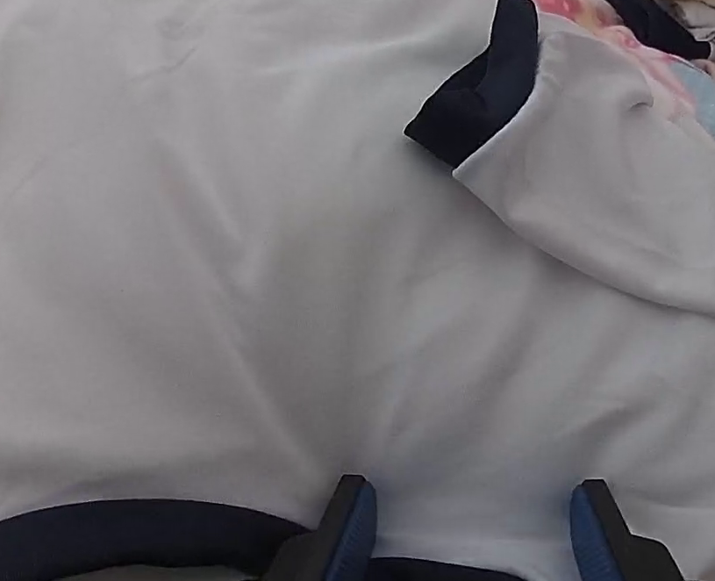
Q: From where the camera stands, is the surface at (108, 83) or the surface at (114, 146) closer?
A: the surface at (114, 146)
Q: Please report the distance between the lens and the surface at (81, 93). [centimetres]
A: ~13.1 cm
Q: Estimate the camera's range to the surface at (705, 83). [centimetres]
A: ~22.0 cm
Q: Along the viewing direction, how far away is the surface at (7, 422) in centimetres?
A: ~8.0 cm
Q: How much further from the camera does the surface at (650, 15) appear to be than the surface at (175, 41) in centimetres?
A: ~10.3 cm
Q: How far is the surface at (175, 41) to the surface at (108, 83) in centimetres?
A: ~3.2 cm
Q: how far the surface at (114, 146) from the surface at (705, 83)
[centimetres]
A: ~26.2 cm
